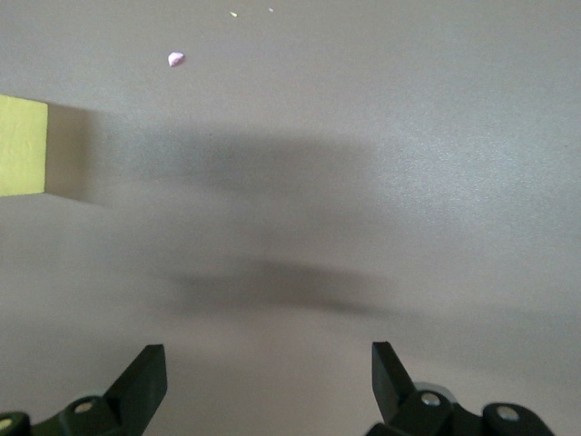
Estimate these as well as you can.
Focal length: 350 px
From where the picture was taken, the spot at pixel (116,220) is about 0.248 metres away.
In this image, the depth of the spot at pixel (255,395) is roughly 0.250 metres.
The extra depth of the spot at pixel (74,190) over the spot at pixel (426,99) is 0.047 metres.
